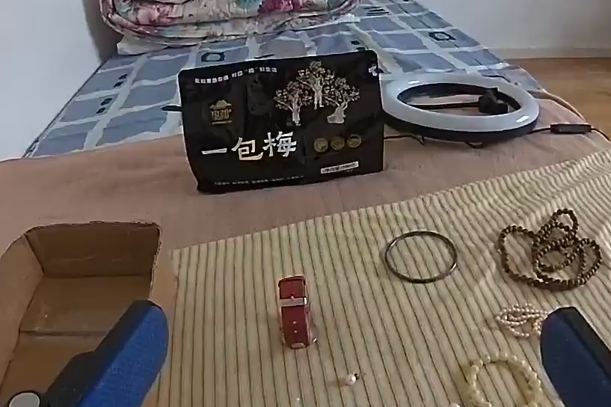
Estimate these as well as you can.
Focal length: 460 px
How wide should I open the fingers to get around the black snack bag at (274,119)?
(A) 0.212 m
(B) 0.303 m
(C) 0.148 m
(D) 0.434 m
C
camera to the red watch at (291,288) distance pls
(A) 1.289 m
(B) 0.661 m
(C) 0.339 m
C
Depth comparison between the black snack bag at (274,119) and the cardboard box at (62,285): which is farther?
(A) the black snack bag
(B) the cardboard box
A
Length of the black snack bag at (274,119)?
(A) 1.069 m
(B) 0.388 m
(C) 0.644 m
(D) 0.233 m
D
